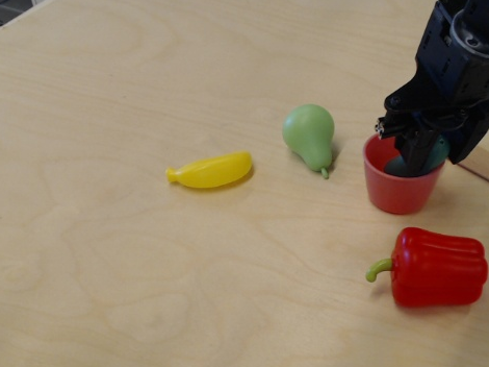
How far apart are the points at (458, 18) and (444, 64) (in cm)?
2.8
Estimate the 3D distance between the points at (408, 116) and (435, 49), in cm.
4.3
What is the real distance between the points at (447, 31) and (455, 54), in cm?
1.4
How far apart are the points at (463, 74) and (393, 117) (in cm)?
4.8
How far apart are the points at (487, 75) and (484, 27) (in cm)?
3.7
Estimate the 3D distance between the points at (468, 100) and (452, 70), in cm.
2.6
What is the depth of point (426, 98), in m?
0.389
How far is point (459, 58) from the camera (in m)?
0.364
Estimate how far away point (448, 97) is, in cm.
38.4
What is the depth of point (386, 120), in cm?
39.5
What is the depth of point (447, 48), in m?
0.372
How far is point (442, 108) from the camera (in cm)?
38.8
